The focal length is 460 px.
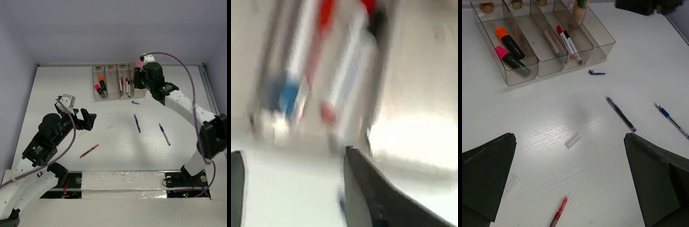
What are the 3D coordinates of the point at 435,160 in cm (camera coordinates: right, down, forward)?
(6.7, 3.5, 34.6)

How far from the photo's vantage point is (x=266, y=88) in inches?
14.30

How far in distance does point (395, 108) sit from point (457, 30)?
80mm

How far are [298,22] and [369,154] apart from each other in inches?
4.80

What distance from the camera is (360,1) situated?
370mm

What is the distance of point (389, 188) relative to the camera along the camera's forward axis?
10.9 centimetres

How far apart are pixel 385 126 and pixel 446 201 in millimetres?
71

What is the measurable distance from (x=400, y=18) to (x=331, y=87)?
0.265 feet

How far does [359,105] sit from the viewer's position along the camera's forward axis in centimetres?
35.4

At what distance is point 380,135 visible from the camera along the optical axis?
351mm

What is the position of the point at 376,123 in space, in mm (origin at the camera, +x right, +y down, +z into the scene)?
(24, 8, 354)

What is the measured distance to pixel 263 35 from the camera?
37.4 cm

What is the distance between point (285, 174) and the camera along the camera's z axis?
349mm

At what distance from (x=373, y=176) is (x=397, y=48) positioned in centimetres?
26.0

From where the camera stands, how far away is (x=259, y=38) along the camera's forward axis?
1.227 ft

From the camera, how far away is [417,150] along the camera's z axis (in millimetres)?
348

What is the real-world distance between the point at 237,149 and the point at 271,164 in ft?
0.100

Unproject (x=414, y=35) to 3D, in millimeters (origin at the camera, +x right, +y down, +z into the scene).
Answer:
(55, -62, 366)
